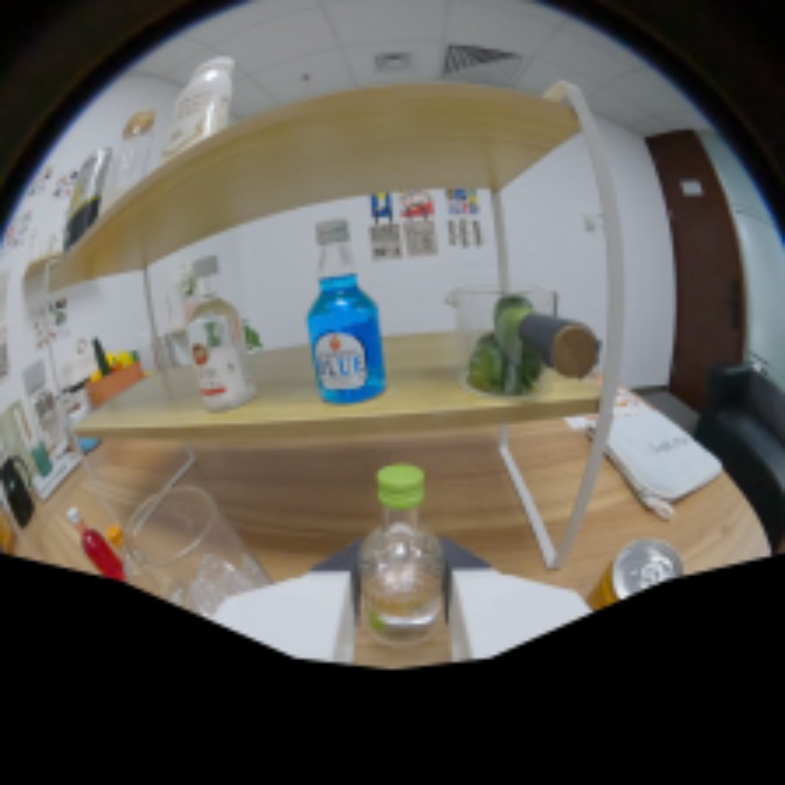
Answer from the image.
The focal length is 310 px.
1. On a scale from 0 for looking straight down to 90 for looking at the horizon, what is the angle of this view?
69 degrees
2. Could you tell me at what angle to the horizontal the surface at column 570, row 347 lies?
89 degrees
